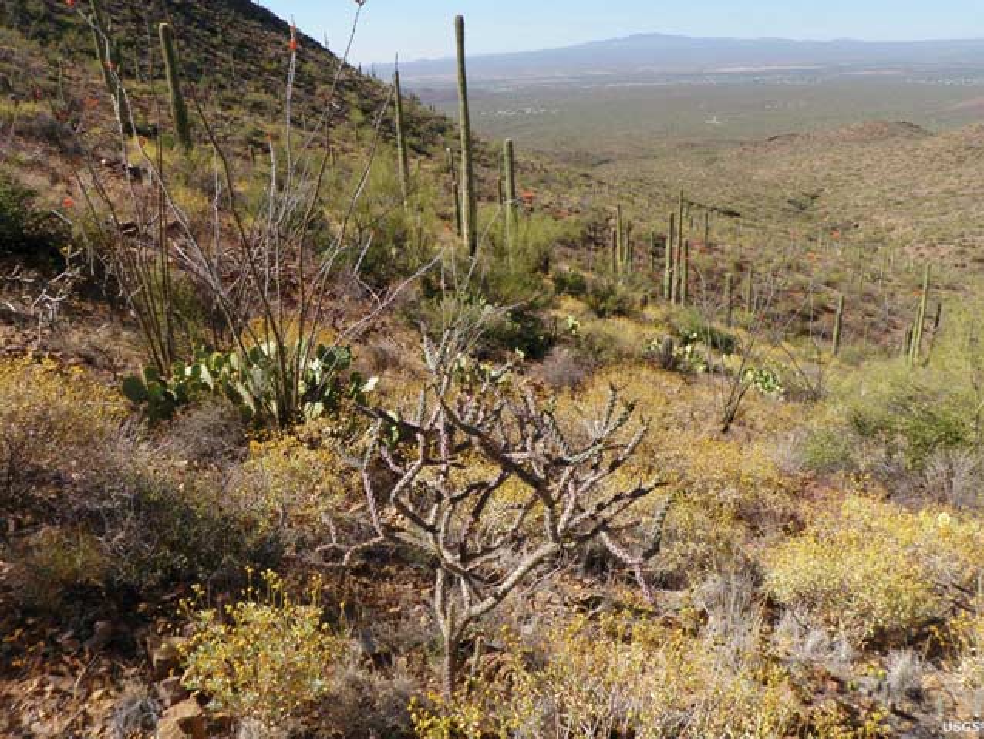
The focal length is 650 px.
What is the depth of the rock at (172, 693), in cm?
299.4
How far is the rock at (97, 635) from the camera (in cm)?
318.8
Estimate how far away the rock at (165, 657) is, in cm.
312.3
